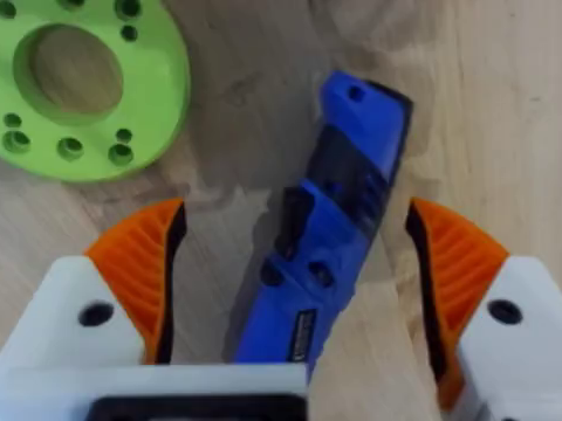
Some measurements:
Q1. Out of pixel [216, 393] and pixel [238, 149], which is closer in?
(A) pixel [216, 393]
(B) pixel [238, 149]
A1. A

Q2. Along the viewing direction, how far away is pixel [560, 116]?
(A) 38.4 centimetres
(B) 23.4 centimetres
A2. B

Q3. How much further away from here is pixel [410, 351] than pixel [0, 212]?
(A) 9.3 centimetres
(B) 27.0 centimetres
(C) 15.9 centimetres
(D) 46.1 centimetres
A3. A

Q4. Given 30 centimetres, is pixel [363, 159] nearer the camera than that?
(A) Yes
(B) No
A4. A

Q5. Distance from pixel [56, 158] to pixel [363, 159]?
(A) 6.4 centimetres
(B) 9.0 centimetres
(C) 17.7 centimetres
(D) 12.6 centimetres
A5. D

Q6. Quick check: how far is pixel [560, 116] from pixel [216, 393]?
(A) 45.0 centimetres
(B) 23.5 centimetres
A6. B

